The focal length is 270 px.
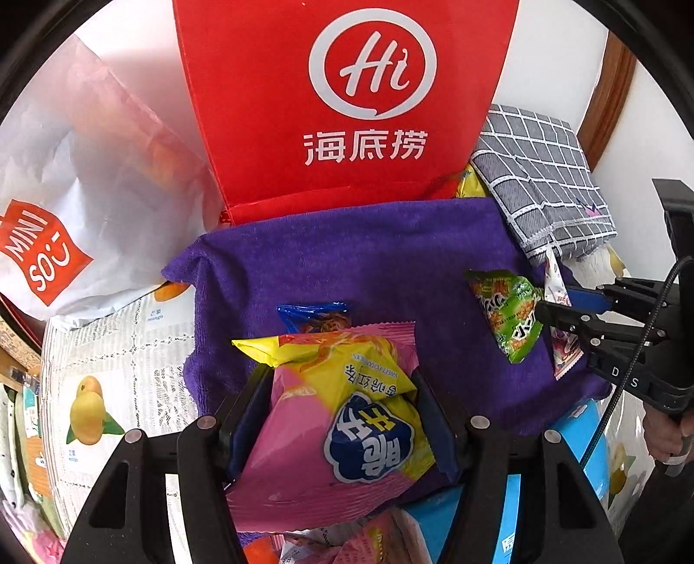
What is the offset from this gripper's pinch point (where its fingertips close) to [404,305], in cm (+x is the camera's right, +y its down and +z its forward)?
(5.0, -3.1, 7.7)

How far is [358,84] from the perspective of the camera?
0.414 ft

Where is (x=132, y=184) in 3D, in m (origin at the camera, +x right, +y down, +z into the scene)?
(-0.139, -0.077, 0.122)

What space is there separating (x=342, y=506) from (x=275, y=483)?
29 millimetres

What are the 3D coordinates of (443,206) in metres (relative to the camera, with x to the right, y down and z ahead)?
(0.096, -0.088, 0.226)

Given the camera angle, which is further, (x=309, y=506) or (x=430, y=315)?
(x=430, y=315)

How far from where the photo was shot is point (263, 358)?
10.4cm

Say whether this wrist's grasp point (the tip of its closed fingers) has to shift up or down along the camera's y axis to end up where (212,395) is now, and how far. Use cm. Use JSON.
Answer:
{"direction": "down", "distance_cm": 2.2}

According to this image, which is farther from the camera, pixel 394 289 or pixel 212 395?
pixel 394 289

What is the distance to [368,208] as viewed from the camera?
0.703 ft

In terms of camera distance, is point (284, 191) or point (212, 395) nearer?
point (212, 395)

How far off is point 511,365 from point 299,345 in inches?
7.16

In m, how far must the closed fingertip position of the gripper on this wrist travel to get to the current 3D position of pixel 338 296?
0.086

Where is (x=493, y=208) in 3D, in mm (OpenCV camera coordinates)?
(158, -96, 232)

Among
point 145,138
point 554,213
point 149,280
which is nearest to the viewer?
point 145,138

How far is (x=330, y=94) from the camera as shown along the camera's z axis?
0.130 m

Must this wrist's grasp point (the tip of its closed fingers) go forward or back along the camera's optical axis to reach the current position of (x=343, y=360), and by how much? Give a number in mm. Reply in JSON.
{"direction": "back", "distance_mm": 40}

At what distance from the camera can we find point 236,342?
11.4cm

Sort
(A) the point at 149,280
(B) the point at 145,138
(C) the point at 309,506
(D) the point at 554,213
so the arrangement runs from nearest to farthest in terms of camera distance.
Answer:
(C) the point at 309,506 < (B) the point at 145,138 < (A) the point at 149,280 < (D) the point at 554,213

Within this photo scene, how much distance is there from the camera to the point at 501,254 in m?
0.234

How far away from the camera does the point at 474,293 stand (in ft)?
0.681

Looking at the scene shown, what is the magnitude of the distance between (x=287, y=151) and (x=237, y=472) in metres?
0.184

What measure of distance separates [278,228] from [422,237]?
130mm

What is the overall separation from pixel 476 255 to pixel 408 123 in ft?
0.461

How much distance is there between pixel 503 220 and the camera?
23.1 centimetres

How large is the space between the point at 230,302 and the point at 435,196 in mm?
211

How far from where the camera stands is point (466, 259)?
0.232 metres
